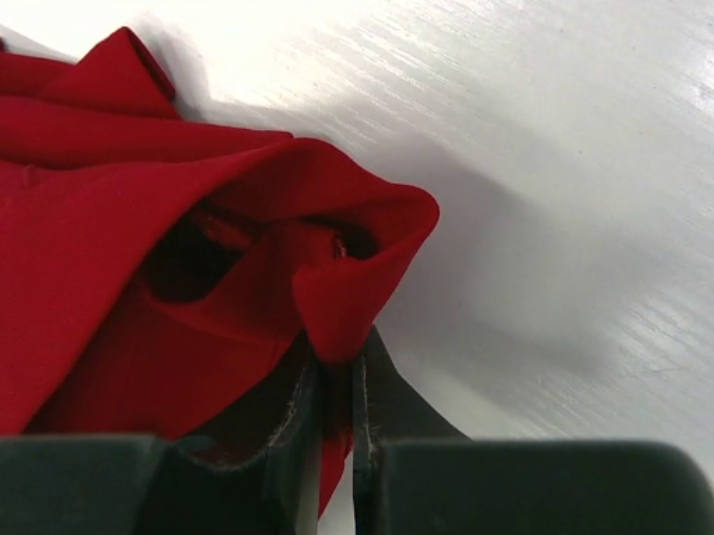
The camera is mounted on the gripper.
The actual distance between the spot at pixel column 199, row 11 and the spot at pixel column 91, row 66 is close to 3 cm.
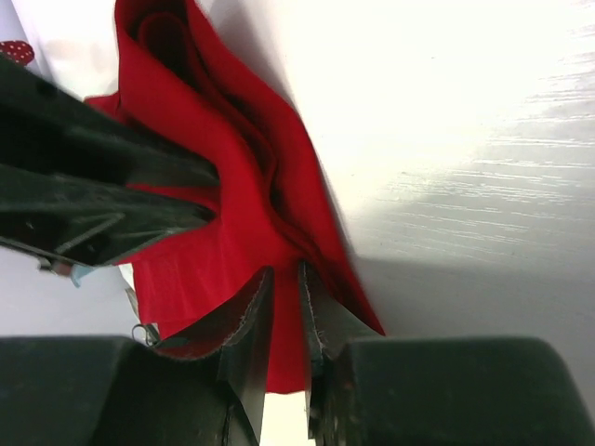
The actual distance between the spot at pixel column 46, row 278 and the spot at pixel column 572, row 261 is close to 96 cm.
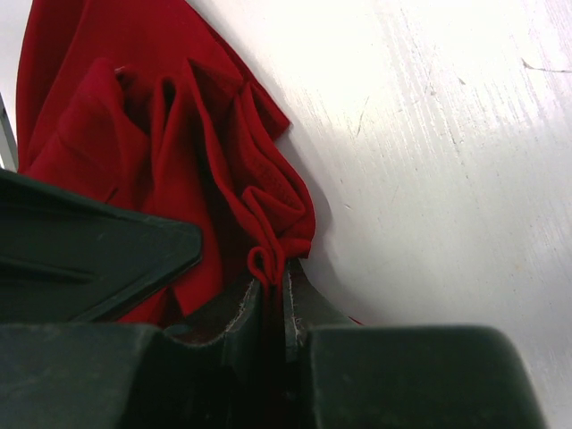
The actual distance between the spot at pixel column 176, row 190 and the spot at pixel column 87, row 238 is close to 5 cm.
